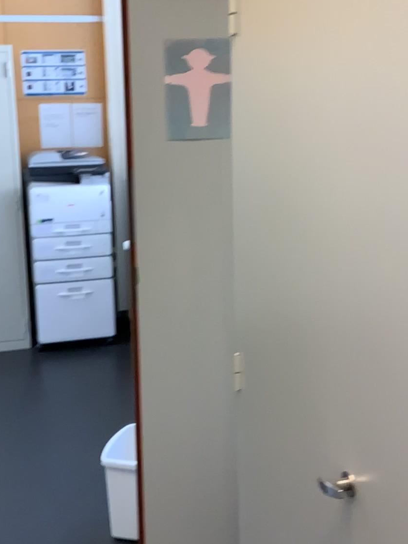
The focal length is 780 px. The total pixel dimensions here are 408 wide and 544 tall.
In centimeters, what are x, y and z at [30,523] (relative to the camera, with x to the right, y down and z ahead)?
(-65, 95, 294)

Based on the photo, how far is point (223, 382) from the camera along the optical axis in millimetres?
2615

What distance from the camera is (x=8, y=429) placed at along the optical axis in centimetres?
378

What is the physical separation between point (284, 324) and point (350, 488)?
0.34m

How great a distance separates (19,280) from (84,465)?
5.85ft

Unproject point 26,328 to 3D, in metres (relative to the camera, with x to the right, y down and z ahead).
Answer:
(-1.13, 0.36, 4.92)

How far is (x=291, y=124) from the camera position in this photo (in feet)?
4.46

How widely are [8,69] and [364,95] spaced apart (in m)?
3.86

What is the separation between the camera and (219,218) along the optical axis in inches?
96.5

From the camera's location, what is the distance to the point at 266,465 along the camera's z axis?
177 centimetres

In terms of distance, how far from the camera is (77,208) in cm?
477

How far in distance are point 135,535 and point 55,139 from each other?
2886 mm

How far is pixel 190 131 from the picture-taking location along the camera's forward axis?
2378 mm

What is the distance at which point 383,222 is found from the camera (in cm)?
111

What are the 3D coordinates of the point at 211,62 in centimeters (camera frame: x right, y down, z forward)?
(2, -64, 237)

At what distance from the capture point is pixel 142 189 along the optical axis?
2346 mm
